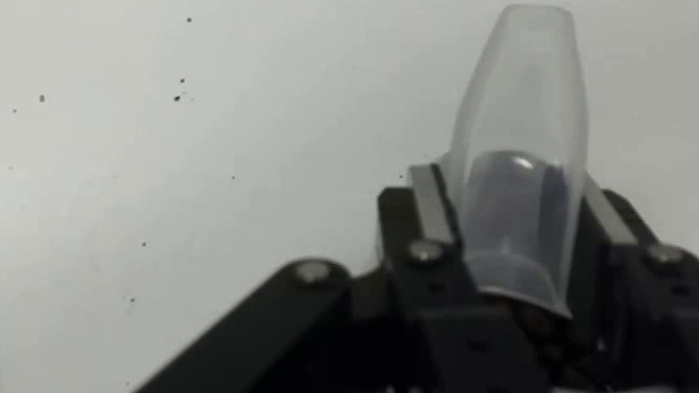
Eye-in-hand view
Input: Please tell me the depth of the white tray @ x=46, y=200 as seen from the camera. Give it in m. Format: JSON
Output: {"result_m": 0.362}
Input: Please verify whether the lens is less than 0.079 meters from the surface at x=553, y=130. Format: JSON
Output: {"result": false}
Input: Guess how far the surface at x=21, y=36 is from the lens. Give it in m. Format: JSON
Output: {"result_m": 0.407}
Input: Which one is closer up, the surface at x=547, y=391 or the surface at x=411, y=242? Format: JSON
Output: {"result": "surface at x=547, y=391"}
